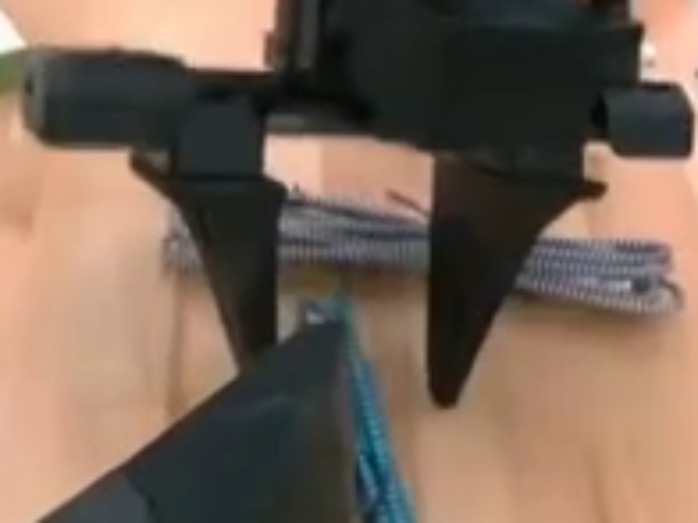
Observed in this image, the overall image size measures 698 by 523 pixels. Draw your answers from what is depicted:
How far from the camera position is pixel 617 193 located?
0.419m

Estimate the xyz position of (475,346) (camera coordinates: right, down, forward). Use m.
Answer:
(0.036, 0.024, 0.329)

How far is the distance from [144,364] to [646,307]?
15.7 centimetres

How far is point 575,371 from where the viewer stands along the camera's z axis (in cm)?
35.6

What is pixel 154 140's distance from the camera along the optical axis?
0.271m

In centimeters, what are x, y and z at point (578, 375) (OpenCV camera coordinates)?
(7.1, 3.4, 35.5)

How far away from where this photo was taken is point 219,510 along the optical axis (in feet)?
0.234

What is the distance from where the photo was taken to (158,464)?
0.256ft

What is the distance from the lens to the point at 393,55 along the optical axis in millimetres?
260

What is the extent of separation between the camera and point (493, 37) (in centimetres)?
24.1

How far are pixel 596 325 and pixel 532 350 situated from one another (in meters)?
0.026

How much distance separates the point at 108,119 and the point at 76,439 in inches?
3.85

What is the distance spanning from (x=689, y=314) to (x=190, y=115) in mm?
191

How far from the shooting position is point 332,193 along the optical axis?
0.399m

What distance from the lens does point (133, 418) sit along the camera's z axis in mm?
325

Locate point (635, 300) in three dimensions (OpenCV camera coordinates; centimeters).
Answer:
(9.2, 1.2, 36.8)
